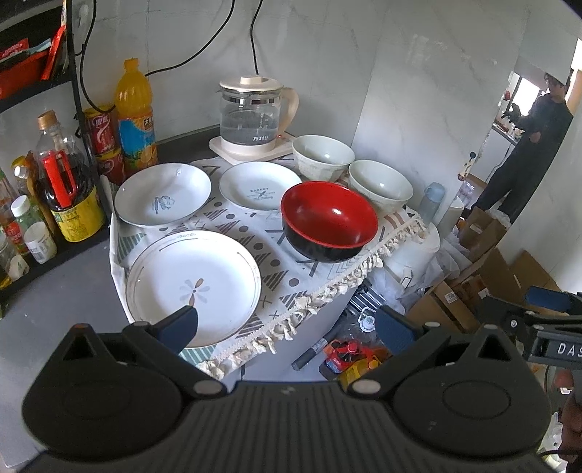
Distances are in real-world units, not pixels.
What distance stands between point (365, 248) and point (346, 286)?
0.098 metres

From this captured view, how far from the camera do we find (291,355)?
96.2 centimetres

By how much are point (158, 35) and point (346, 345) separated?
111.8 centimetres

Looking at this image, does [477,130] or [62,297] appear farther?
[477,130]

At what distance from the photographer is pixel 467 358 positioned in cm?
6.3

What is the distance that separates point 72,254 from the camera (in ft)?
1.280

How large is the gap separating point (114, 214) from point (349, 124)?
108.9 cm

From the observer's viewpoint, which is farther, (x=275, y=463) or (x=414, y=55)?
(x=414, y=55)

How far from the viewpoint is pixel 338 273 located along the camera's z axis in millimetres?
466

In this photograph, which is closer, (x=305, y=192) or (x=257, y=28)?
(x=305, y=192)

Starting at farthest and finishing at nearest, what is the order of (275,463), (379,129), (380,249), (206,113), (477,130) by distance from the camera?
(379,129) > (477,130) > (206,113) > (380,249) > (275,463)

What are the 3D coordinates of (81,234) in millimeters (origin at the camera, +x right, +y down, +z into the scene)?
(-370, -16, 384)

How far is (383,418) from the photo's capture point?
0.153 feet

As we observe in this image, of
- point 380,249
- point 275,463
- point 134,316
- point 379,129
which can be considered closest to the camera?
point 275,463

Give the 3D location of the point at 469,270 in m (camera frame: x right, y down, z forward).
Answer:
(0.750, 0.112, 0.933)

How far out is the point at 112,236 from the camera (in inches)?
15.74

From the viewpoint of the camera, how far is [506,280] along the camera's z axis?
886mm

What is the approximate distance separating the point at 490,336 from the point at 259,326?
0.334 metres

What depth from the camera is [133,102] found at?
0.422 m

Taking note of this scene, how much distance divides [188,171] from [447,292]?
979 mm

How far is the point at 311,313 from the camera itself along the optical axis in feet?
1.399

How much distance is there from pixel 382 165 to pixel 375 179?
39 millimetres

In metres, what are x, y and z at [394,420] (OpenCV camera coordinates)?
(0.023, 0.039, 0.047)
